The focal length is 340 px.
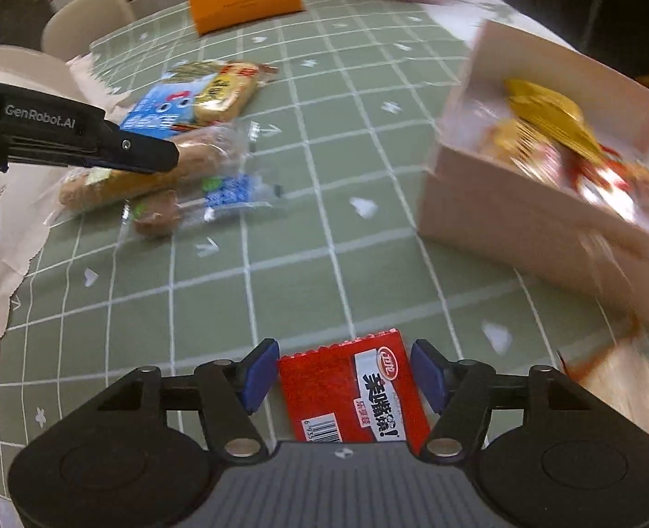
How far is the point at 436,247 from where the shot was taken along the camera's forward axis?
0.606 ft

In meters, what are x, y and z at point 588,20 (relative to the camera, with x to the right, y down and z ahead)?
(1.434, -1.362, 1.093)

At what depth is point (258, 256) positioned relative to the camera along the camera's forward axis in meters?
0.196

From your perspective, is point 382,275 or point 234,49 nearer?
point 382,275

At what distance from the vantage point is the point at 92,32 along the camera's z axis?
777mm

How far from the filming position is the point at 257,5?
0.356 m

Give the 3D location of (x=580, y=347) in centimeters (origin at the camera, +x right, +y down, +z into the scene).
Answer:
(14.0, 4.6, 14.6)

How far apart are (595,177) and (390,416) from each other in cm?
21.4

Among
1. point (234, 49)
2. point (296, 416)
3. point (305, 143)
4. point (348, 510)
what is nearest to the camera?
point (348, 510)

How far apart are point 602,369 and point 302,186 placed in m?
0.206

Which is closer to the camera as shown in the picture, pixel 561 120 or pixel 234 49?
pixel 561 120

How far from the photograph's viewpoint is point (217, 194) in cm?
22.4

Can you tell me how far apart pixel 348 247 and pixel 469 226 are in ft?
0.220

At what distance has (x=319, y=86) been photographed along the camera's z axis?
274 mm

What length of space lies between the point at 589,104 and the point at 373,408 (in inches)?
11.90

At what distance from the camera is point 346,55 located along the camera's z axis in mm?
298

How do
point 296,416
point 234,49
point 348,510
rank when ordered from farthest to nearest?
point 234,49 → point 296,416 → point 348,510

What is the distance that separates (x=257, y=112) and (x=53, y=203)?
21.4 cm

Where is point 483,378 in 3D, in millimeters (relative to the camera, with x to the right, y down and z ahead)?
(41, 30, 80)

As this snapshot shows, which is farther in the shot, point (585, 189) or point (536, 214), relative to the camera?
point (585, 189)

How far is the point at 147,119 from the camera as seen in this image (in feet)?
0.859

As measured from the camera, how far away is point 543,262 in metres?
0.157

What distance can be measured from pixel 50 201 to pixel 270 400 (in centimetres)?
28.6
